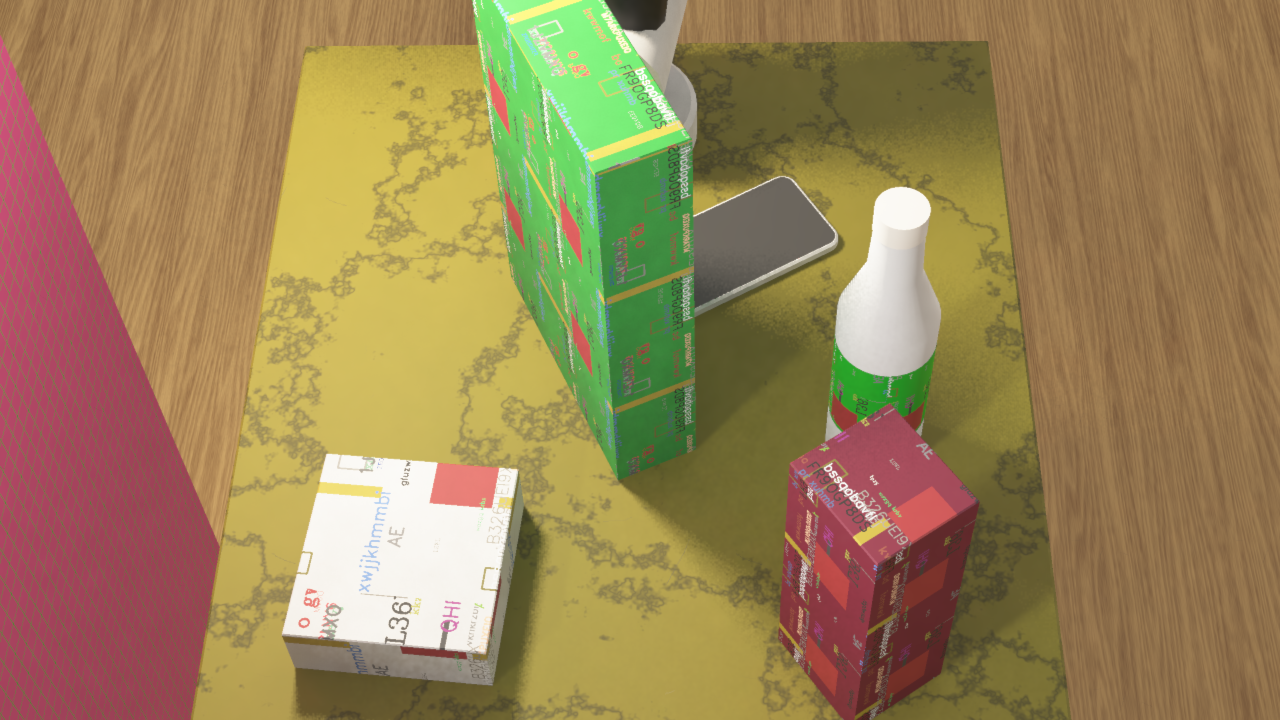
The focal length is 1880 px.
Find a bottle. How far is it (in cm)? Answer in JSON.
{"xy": [886, 321], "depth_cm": 106.0}
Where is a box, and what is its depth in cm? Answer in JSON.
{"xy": [406, 569], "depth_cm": 110.8}
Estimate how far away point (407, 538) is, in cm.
112.0
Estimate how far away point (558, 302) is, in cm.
116.0
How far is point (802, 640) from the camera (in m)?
1.083
